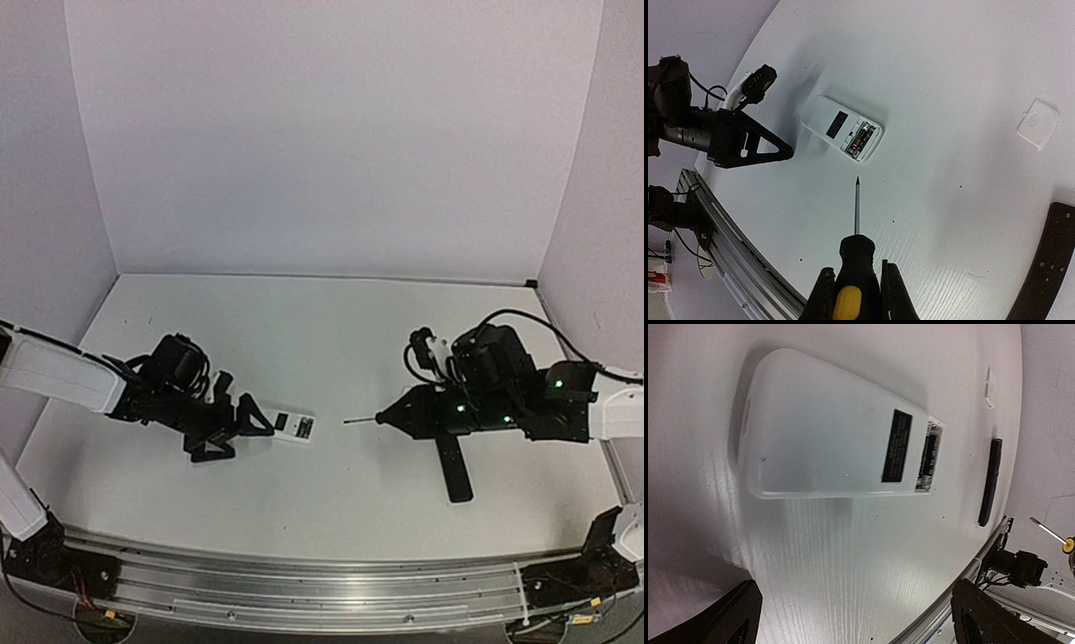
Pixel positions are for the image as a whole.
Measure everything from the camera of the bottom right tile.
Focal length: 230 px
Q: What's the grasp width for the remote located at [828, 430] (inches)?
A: About 2.1in
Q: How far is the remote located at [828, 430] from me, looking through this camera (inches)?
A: About 3.4in
